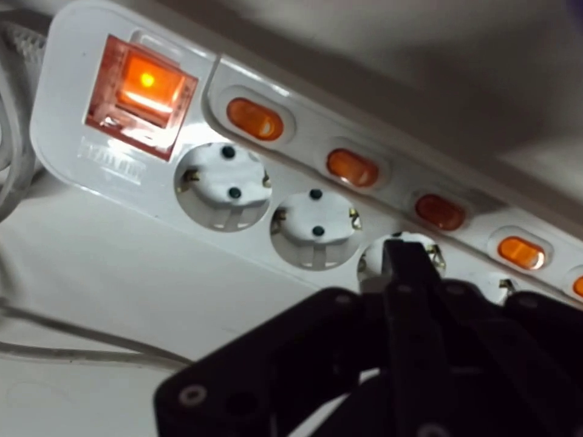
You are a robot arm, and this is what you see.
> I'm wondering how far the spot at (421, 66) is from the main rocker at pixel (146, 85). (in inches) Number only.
4.4
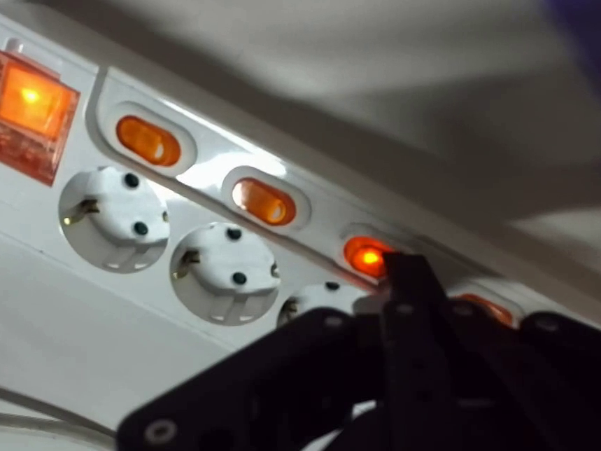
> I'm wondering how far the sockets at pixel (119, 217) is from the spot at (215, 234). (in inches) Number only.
1.5
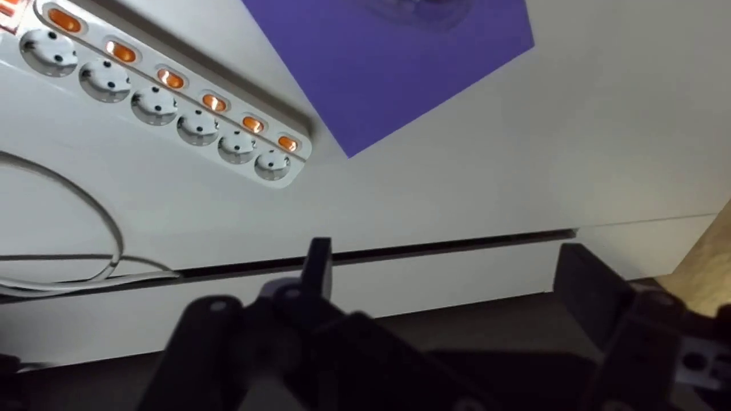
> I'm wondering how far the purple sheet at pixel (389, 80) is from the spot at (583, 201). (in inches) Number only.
16.8
